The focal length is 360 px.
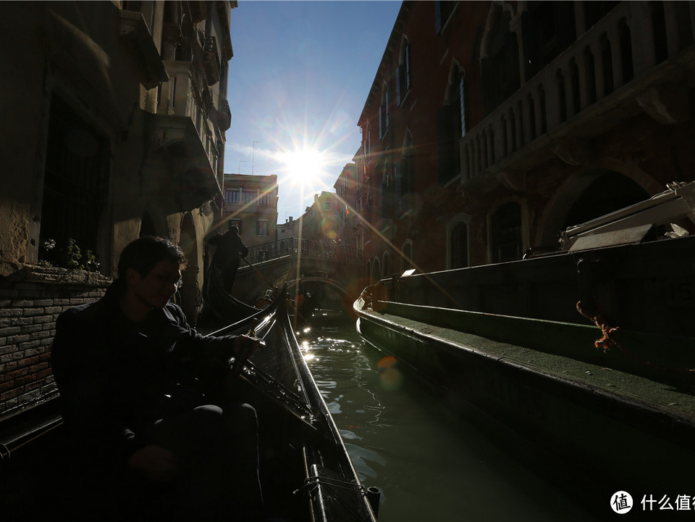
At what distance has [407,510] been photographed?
226 cm

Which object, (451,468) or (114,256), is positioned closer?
(451,468)

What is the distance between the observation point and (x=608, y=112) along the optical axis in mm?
4285

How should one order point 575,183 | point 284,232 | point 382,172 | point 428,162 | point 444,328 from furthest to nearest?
point 284,232 → point 382,172 → point 428,162 → point 575,183 → point 444,328

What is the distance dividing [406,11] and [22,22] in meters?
12.6

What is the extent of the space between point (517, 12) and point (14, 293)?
8238 millimetres

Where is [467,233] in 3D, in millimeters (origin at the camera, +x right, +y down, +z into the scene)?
(2723, -631, 8304)

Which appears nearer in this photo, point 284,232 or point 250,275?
point 250,275

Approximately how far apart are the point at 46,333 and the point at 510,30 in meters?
8.56

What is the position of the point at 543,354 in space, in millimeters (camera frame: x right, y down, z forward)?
(1371, 652, 2566)

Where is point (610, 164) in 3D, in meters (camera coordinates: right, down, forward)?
(3.33, -1.21, 4.65)

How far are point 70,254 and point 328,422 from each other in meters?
3.70

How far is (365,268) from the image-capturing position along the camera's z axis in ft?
63.5

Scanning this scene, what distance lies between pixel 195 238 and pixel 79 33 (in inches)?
277

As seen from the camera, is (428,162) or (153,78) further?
(428,162)

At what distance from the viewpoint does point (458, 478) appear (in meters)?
2.61

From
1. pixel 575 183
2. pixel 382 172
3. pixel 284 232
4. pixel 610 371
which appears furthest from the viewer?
pixel 284 232

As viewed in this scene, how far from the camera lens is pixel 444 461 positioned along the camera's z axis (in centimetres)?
287

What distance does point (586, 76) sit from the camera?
456cm

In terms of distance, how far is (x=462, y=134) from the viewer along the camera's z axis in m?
8.90

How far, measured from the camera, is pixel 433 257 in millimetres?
10002

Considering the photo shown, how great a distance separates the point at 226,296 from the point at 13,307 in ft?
17.3

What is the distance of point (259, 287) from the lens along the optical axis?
16368 mm
